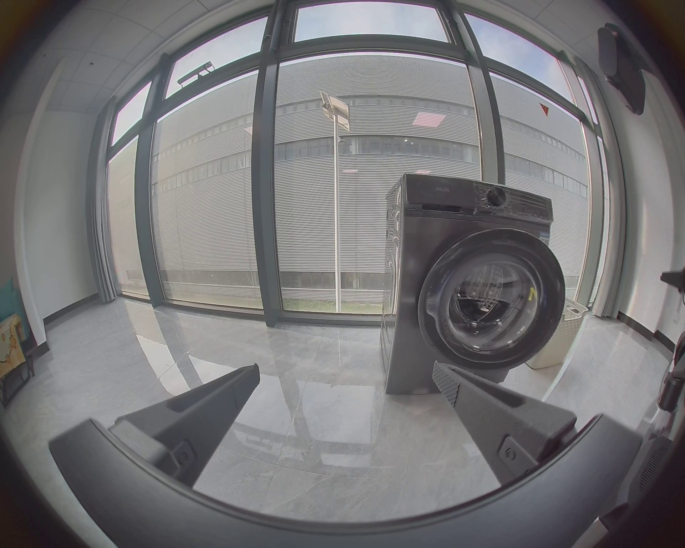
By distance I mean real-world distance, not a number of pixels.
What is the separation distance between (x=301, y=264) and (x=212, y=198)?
2.877 ft

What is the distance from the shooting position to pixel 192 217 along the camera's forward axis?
122.9cm

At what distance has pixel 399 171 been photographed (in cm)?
102.0

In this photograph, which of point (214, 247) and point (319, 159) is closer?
point (319, 159)

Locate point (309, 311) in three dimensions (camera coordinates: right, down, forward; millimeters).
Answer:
(-242, 283, 1347)

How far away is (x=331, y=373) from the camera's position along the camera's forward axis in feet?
2.755

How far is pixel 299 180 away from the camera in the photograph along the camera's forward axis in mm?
1109

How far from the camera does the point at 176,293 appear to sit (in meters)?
1.460

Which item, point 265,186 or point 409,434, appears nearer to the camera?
point 409,434

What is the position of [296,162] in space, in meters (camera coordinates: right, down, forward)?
(-0.296, -0.719, 1.077)

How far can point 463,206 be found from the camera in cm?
44.8

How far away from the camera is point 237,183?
1.122 metres

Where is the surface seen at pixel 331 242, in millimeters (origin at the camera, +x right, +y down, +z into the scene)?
(-66, -197, 1195)

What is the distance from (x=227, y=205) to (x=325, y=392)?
1.347 m

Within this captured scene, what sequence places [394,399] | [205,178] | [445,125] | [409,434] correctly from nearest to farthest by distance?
1. [409,434]
2. [394,399]
3. [445,125]
4. [205,178]

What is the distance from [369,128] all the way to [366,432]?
1.534 m

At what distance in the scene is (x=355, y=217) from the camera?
113.4 centimetres

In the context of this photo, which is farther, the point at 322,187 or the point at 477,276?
the point at 322,187

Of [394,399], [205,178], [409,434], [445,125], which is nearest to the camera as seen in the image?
[409,434]

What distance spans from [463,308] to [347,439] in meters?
0.612

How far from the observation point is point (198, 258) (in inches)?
52.09

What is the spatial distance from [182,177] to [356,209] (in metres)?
1.488

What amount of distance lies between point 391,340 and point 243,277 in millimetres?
1183
